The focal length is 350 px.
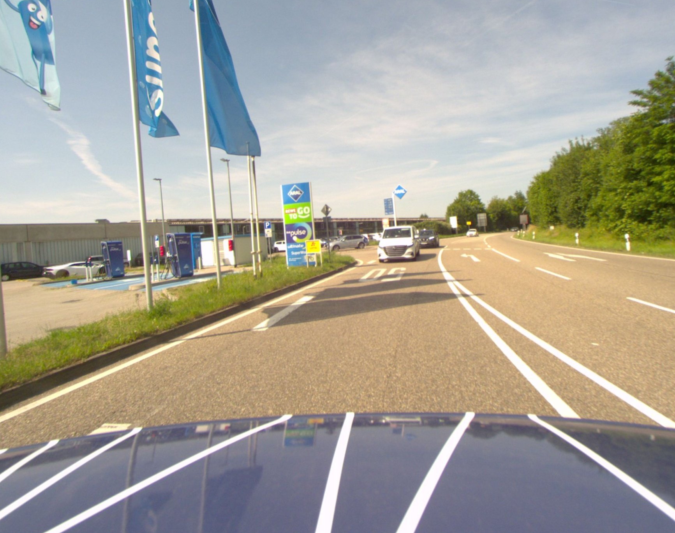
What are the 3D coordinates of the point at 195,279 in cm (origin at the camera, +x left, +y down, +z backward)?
(695, 58, -1790)

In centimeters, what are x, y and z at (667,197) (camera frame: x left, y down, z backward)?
(-1817, -380, -1856)

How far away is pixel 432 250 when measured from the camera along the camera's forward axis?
27.0 m

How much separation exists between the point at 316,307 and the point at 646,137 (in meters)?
22.8

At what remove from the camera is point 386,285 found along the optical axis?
10919 mm

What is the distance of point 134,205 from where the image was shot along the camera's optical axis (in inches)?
266

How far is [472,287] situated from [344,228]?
59.8 metres

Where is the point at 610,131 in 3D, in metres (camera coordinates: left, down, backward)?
(-27.44, -13.53, -33.53)

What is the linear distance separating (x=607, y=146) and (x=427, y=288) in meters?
36.1

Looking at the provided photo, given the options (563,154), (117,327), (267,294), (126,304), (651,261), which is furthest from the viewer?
(563,154)

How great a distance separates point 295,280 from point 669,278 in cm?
1145

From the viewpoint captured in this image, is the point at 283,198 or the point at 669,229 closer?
the point at 283,198

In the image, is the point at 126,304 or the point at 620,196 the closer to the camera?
the point at 126,304

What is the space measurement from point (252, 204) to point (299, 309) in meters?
5.04

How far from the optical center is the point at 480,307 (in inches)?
294

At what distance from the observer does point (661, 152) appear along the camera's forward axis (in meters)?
18.0

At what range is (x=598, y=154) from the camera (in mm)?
30336

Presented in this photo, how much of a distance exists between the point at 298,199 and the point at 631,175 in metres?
23.1

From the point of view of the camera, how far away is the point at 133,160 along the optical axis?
6.76m

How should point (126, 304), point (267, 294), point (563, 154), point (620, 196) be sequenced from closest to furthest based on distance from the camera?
point (267, 294)
point (126, 304)
point (620, 196)
point (563, 154)

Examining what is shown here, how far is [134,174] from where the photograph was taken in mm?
6733

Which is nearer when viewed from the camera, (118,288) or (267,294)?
(267,294)

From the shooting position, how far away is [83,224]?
35.0 meters
